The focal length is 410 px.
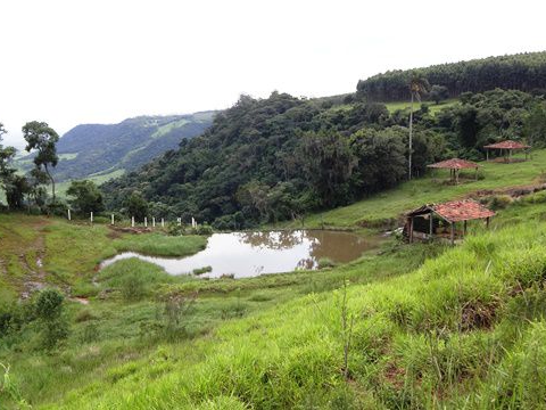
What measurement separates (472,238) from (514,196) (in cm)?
2929

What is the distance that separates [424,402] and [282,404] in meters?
1.25

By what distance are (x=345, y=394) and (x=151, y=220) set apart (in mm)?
43553

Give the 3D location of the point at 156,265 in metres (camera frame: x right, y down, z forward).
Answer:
(-7.31, 3.81, 24.84)

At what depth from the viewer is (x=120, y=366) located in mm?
6983

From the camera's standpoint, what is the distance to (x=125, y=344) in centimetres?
953

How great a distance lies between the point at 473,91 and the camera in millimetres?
81261

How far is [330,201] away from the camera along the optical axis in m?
50.0

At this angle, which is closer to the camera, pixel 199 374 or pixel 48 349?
pixel 199 374

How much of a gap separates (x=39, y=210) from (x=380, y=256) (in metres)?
26.7

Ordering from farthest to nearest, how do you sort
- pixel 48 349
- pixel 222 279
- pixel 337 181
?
pixel 337 181 → pixel 222 279 → pixel 48 349

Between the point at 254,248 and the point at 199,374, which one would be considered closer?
the point at 199,374

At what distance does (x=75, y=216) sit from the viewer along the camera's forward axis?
35090 mm

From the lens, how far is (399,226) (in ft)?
117

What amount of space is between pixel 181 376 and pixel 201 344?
8.86 feet

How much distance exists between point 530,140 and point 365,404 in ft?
192

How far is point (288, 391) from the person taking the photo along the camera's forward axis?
3697 millimetres

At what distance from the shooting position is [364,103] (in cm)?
7953

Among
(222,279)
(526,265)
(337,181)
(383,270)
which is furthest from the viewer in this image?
(337,181)

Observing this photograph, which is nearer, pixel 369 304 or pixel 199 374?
pixel 199 374

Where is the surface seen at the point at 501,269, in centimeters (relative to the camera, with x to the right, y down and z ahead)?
(269, 76, 505)

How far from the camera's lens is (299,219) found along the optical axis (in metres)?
47.9

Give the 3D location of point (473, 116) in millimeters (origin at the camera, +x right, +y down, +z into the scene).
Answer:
(26285, -11610, 55740)
